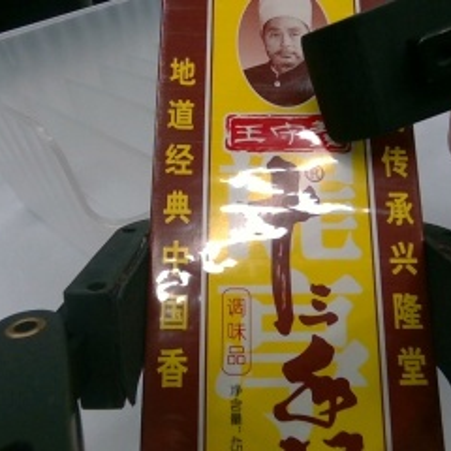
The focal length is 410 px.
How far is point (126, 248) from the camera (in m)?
0.079
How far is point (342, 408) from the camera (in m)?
0.072
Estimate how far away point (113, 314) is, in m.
0.064
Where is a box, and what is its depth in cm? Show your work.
Pixel: (290, 367)
Edges: (153, 225), (421, 225)
Span in pixels = 421 - 153 = 268 px
Physical span ~ 5.2 cm
Depth = focal length * physical span / span in pixels = 410 * 5.2 / 268 = 8.0 cm
